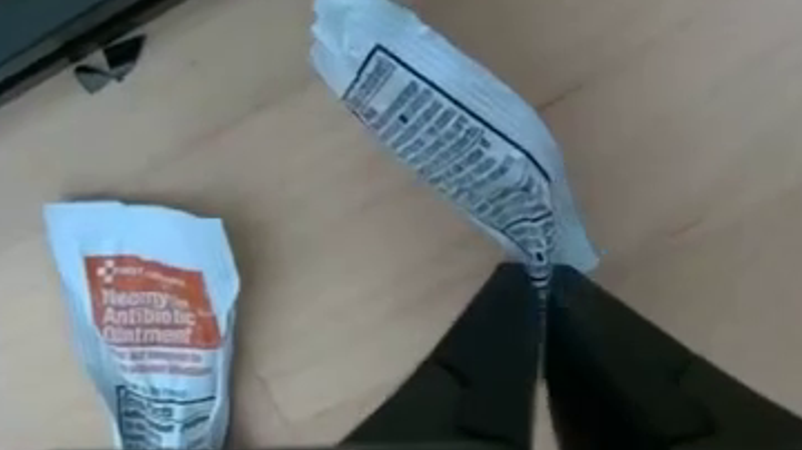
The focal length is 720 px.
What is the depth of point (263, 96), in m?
0.107
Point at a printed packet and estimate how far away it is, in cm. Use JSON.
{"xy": [529, 239], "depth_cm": 10.4}
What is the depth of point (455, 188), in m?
0.104
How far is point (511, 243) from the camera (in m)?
0.106
